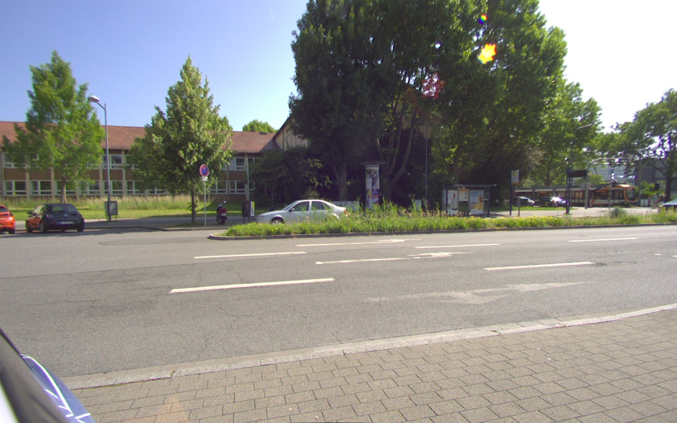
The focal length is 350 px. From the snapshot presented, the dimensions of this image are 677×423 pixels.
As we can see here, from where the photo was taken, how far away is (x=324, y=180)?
3392 cm

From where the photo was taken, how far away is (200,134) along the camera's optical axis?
61.2ft

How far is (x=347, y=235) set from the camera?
1305 cm

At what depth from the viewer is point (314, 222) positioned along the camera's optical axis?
14.1 meters

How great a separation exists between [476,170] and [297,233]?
3035 centimetres

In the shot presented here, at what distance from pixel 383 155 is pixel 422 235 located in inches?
1026

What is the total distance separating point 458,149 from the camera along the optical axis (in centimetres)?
3450

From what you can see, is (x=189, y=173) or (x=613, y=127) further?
(x=613, y=127)

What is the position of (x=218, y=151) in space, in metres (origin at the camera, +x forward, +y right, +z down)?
(19.34, -6.34, -3.16)

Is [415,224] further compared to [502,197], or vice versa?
[502,197]

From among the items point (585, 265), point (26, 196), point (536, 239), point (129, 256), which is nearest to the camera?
point (585, 265)

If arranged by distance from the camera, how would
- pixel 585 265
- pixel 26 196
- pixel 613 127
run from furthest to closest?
pixel 613 127 → pixel 26 196 → pixel 585 265

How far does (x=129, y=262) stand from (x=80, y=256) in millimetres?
2072

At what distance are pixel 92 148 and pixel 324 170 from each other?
21760 millimetres

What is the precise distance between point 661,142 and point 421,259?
71.8m

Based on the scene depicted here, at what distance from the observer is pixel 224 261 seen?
8.45 metres

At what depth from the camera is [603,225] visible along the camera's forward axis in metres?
16.5

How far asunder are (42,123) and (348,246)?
36.3 m

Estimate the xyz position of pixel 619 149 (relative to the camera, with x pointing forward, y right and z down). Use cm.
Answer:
(6096, 4963, -1025)

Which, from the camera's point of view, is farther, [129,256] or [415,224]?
[415,224]

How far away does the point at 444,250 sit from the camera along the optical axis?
9953 millimetres

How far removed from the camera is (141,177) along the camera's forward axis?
115 ft

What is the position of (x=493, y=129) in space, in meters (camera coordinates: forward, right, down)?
(33.18, 15.08, -7.41)
